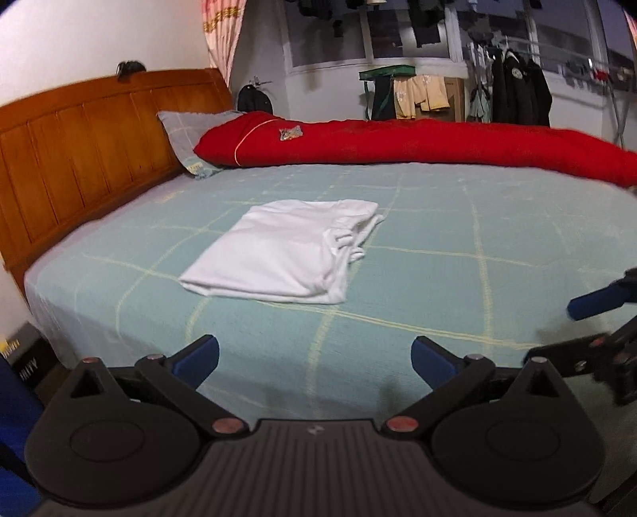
Q: What is the depth value of pixel column 190, row 43?
a: 2.88 m
b: 0.64 m
c: 1.36 m
A: c
Q: Compare pixel column 556, row 269 with pixel column 205, row 135: which one is closer to the camera?
a: pixel column 205, row 135
b: pixel column 556, row 269
A: b
Q: From this vantage point, how far off is pixel column 177, row 183?
a: 0.64 m
b: 1.12 m
A: b
Q: Distance to pixel column 297, row 96 exceeds distance to pixel column 167, row 272 by how much?
a: 4.92 m
b: 2.29 m
A: b
Q: What's the length of the vector from pixel column 205, row 135 to pixel column 297, row 96?
a: 1.18 m
b: 1.93 m
A: b
Q: Would you say pixel column 228, row 34 sits under 0.7 m away from the camera?
a: No
b: Yes
A: a
Q: How far does pixel column 228, row 34 sit from pixel column 177, row 183?
a: 1.26 m
b: 0.63 m
A: a
